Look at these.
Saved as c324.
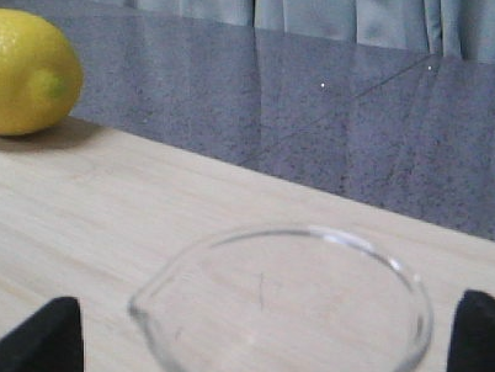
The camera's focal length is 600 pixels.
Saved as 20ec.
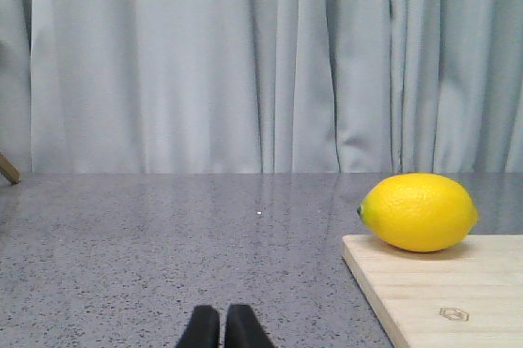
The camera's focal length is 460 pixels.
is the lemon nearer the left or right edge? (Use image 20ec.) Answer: right
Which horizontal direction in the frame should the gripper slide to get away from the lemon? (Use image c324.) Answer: right
